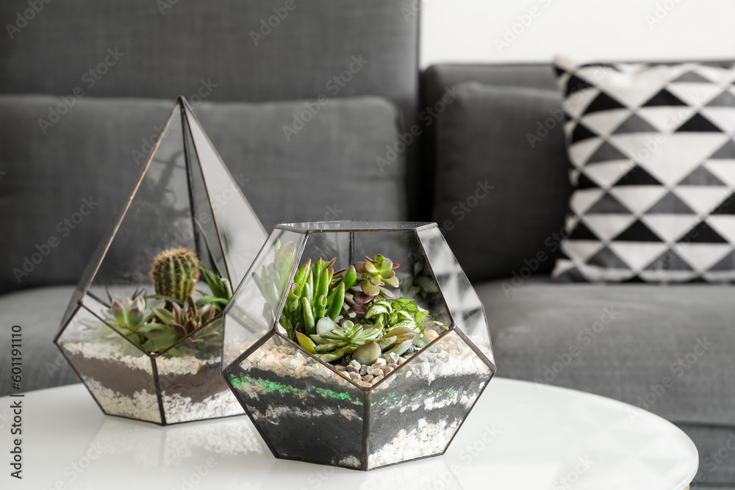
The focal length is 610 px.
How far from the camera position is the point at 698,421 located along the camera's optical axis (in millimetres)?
927

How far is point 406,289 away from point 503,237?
105 centimetres

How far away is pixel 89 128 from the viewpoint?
140 cm

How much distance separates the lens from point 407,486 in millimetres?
446

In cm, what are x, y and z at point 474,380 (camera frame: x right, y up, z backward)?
(9, -11, -51)

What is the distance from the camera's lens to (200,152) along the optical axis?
0.64 meters

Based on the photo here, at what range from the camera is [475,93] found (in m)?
1.55

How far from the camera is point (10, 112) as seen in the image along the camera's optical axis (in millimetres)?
1422

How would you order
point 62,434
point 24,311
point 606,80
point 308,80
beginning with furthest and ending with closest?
point 308,80
point 606,80
point 24,311
point 62,434

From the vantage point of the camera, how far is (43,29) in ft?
5.34

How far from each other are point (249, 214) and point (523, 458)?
36 cm

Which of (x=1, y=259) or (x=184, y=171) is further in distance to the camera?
(x=1, y=259)

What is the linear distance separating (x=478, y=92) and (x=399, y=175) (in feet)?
0.95

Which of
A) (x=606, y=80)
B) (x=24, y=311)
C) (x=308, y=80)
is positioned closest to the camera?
(x=24, y=311)

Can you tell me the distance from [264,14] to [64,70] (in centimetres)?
56

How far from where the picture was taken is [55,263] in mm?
1361

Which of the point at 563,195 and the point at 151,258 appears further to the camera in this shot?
the point at 563,195

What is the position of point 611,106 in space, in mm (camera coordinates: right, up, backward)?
(530, 300, -1332)

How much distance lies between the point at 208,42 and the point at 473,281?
0.95m

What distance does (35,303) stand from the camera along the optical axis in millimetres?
1153

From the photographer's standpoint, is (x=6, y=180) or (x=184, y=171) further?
(x=6, y=180)

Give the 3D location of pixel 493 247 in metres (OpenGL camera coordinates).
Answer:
(0.31, -0.01, -1.50)

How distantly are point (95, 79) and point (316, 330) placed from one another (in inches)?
56.9
